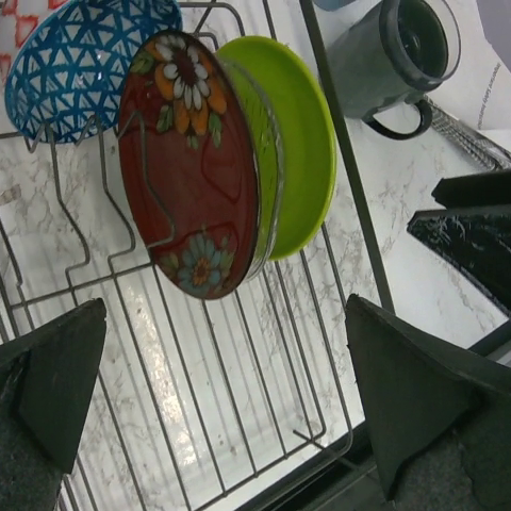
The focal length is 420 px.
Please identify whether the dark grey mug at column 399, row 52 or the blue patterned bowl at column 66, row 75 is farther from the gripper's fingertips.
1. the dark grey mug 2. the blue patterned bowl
1.
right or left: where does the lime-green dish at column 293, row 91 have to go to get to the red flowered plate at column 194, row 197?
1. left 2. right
1.
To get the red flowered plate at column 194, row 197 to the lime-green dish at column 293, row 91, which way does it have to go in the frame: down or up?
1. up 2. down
1.
